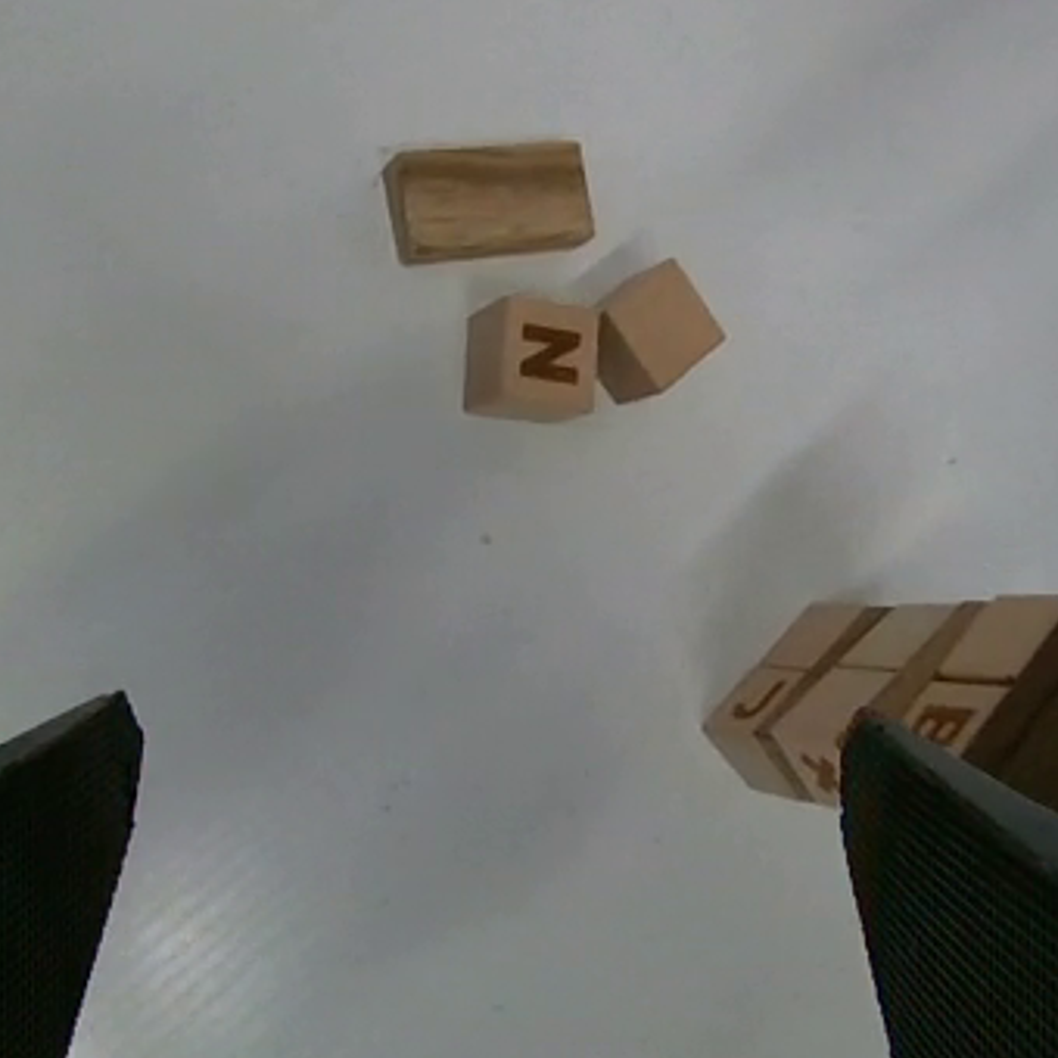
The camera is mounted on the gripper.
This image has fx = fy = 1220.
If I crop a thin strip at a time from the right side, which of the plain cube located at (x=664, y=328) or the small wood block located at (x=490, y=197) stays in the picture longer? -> The small wood block.
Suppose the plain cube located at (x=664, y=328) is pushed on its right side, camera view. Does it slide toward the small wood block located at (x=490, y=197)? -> Yes.
